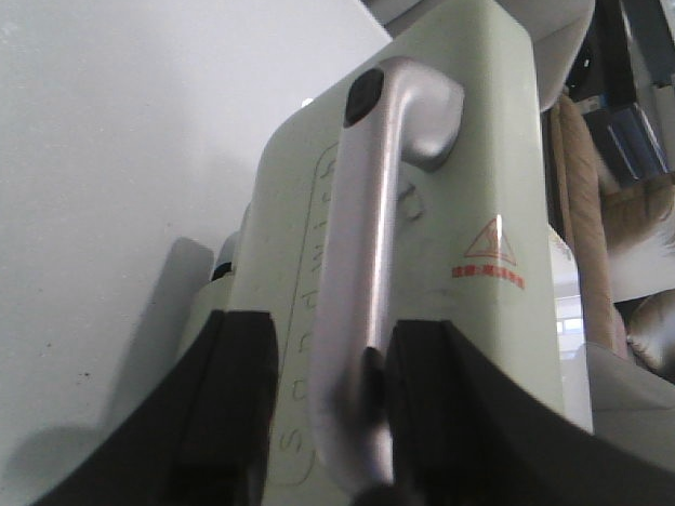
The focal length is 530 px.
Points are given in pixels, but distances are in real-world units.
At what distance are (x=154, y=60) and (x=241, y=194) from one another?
11.4 cm

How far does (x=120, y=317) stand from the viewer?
1.043ft

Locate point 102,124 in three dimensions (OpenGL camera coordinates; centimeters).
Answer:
(-14.8, 8.1, -33.3)

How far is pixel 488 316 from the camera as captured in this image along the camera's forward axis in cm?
15.3

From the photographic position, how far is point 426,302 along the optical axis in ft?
0.549

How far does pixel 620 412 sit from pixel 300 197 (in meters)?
1.004

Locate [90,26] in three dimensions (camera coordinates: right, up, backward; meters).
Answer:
(-0.160, 0.147, -0.341)

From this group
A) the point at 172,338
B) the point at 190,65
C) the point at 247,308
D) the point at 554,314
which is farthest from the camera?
the point at 190,65

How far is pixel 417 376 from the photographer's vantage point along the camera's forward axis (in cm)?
9.6

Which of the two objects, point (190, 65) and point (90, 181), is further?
point (190, 65)

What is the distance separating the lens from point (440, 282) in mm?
166

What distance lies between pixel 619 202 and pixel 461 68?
6.109ft

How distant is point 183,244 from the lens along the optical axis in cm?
36.2

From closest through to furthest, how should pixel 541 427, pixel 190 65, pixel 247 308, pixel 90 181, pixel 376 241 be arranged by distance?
1. pixel 541 427
2. pixel 376 241
3. pixel 247 308
4. pixel 90 181
5. pixel 190 65

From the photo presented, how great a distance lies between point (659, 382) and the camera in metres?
1.018

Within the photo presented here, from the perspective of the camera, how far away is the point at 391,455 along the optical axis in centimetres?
12.1

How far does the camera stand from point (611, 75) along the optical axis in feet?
6.134

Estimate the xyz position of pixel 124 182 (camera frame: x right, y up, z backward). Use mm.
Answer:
(-135, 45, -337)

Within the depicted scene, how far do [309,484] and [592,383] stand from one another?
985 millimetres

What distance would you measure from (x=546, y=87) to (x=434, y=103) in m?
1.105

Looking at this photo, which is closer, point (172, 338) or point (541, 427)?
point (541, 427)

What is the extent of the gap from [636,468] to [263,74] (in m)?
0.445

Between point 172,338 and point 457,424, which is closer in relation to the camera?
point 457,424
